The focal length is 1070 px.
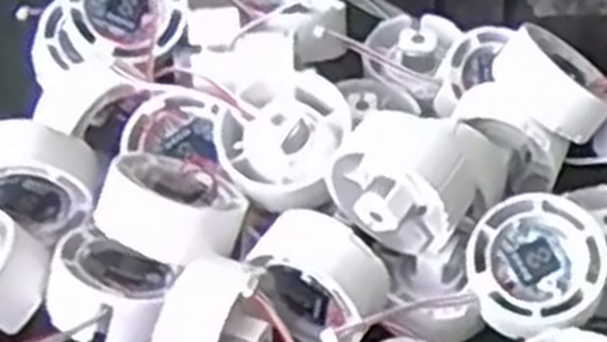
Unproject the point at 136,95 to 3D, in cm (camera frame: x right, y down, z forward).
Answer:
(-7.1, -3.3, 47.7)

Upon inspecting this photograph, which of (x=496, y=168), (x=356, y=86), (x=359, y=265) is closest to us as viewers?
(x=359, y=265)

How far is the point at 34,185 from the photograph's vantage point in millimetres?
449

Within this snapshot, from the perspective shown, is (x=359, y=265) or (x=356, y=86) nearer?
(x=359, y=265)

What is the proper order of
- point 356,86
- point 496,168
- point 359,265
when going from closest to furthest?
point 359,265 < point 496,168 < point 356,86

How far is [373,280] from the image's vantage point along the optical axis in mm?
403

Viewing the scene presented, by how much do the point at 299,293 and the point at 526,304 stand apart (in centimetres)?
8.7

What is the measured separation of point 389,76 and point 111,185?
16.4 cm

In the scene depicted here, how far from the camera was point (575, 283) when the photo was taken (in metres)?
0.402

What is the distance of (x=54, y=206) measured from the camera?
460 mm

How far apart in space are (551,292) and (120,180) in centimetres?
17.0

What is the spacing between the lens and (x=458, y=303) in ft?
1.367

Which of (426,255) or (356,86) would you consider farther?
(356,86)

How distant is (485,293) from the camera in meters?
0.406

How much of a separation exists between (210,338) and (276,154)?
0.282 ft

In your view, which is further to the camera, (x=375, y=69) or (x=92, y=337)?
(x=375, y=69)

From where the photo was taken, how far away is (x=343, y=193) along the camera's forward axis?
1.393 ft

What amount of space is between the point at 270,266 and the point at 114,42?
14.8 cm

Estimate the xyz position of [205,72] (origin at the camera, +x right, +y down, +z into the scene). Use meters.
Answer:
(-0.043, -0.044, 0.492)

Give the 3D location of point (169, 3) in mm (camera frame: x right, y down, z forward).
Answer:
(-61, -77, 504)

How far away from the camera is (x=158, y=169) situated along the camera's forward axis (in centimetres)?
43.9

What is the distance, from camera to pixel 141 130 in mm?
471

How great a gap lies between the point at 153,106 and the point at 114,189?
0.221 ft
